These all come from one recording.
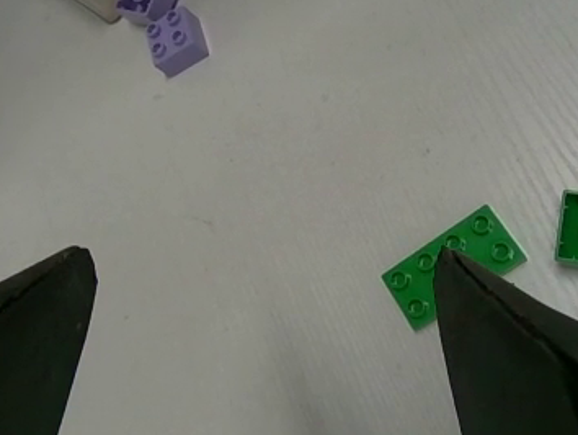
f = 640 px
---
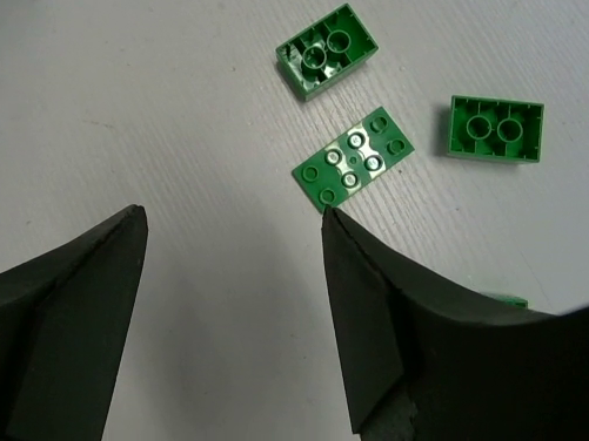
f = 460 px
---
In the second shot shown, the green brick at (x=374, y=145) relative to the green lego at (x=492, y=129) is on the left.
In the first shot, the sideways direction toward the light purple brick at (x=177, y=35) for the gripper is left.
